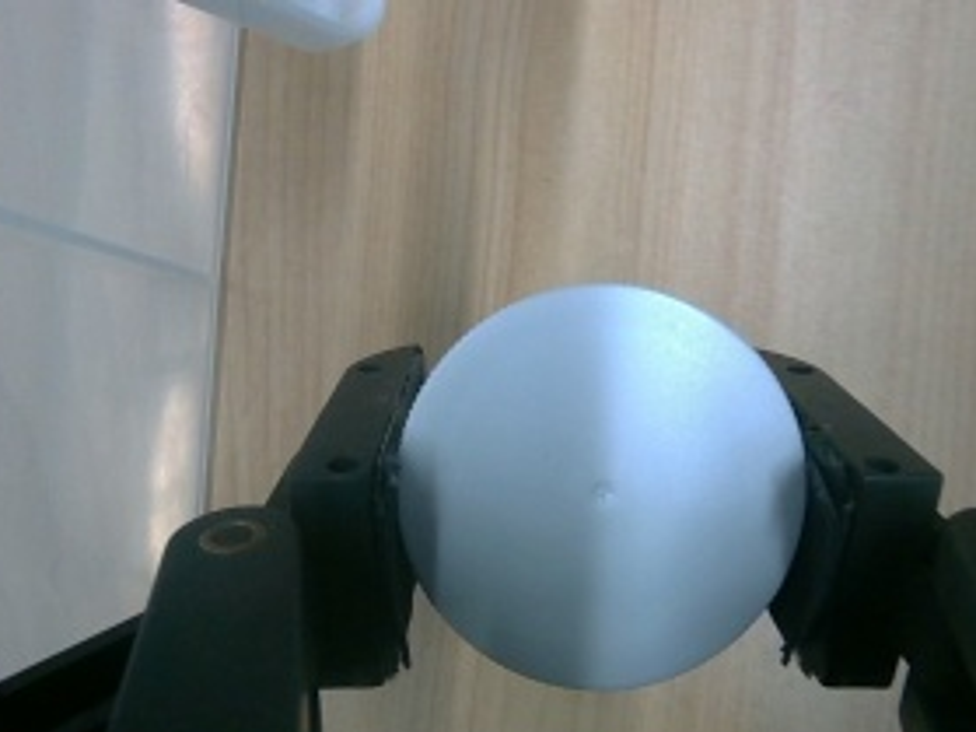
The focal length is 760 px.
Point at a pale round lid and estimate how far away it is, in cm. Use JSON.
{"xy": [599, 478], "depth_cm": 8.4}
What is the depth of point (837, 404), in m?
0.094
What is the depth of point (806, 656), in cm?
8.6
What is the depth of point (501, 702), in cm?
16.3
